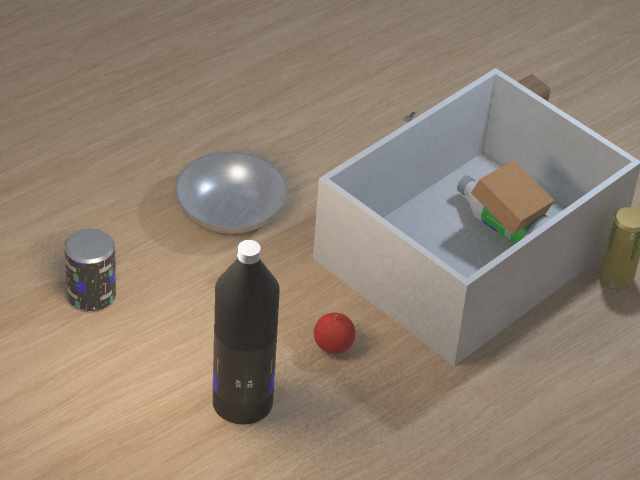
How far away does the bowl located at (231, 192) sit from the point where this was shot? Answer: 9.9 feet.
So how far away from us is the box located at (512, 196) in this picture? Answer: 9.5 feet.
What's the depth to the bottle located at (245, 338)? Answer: 8.4 feet.
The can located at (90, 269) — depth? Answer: 9.0 feet.
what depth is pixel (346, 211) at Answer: 9.2 feet.
